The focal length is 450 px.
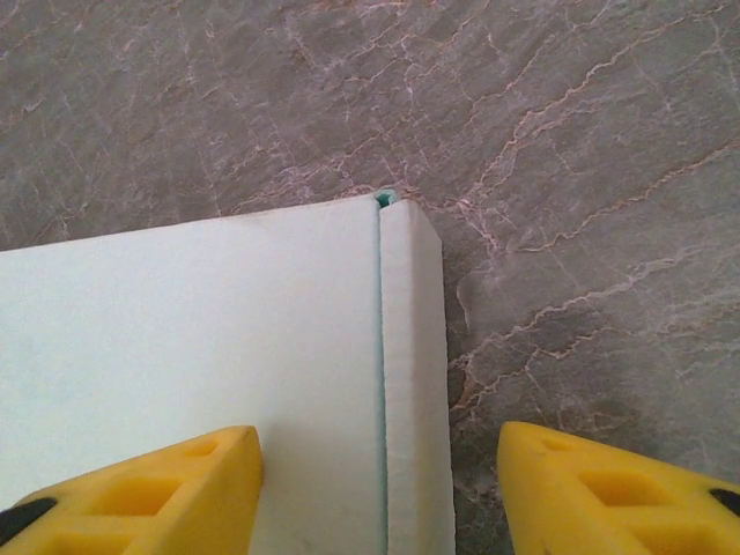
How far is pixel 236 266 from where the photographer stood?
0.11 meters

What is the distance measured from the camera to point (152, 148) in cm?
17.9

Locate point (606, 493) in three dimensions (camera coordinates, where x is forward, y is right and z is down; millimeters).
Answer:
(72, 37, 35)

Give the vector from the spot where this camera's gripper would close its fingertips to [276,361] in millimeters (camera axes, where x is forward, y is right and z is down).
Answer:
(4, -21, -16)

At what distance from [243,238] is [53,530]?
65mm

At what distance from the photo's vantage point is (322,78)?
6.09 inches

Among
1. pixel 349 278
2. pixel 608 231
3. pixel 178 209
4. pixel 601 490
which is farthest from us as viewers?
pixel 178 209

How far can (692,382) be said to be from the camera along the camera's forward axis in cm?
10.4

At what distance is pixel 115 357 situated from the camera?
0.11 metres

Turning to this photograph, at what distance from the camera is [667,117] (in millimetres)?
114

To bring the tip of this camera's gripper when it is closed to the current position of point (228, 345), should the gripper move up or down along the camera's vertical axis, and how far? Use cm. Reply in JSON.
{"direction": "up", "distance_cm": 1.9}

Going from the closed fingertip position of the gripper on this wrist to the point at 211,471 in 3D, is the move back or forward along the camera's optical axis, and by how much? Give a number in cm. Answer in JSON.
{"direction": "back", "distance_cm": 2.2}

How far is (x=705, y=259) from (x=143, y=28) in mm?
223

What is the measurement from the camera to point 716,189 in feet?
0.35

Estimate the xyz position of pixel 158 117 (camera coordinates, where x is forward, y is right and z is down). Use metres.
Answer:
(0.181, -0.087, -0.063)

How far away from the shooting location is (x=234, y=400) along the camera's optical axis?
0.327ft

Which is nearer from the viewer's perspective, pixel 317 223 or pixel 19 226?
pixel 317 223

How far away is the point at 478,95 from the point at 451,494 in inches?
4.37

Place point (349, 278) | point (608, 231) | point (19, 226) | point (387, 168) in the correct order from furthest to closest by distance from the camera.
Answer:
point (19, 226) > point (387, 168) > point (608, 231) > point (349, 278)

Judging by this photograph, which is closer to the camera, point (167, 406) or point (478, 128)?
point (167, 406)

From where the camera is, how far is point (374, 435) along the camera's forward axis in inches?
3.40

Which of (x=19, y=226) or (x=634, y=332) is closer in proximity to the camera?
(x=634, y=332)

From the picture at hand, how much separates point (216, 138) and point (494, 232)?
109 millimetres

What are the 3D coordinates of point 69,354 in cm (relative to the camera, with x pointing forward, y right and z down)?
(12.0, -8.1, 2.2)

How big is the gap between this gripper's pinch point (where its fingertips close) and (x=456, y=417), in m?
0.04

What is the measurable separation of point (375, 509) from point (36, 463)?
0.10 metres

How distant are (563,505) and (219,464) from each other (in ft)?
0.17
